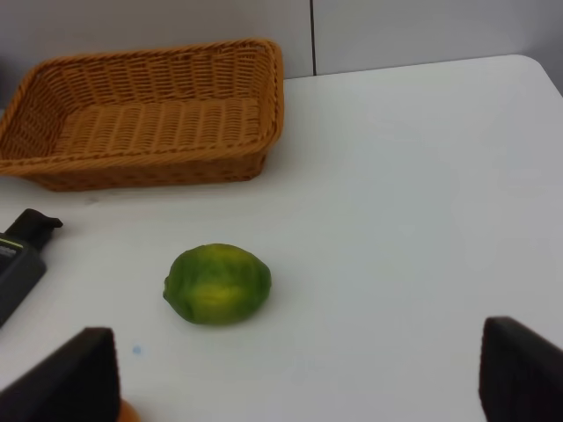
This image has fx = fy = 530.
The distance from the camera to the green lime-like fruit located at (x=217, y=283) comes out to 39.6 centimeters.
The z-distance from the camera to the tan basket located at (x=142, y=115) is 63.1 centimeters.
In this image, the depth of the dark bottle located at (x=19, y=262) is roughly 45.9 centimeters.
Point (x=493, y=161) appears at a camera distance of 53.7 centimeters.
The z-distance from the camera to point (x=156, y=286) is 46.4 centimeters.
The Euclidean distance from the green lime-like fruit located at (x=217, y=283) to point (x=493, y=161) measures 31.1 centimeters.
